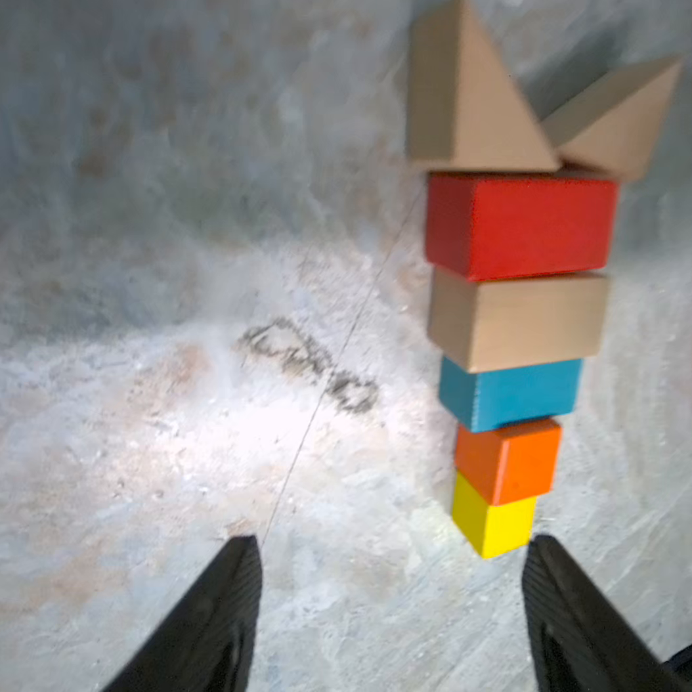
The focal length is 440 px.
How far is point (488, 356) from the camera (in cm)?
14.7
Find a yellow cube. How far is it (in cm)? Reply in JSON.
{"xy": [495, 529], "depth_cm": 17.9}
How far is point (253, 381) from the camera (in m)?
0.147
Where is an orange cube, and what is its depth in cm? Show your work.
Location: (503, 460)
Edge pixels: (456, 467), (555, 459)
Size in the image = √((555 − 456)² + (467 − 459)²) = 99 px
Physical size ≈ 3.9 cm
Distance from the camera = focal length × physical size ÷ size in the image = 440 × 3.9 ÷ 99 = 17.3 cm
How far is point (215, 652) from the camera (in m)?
0.072
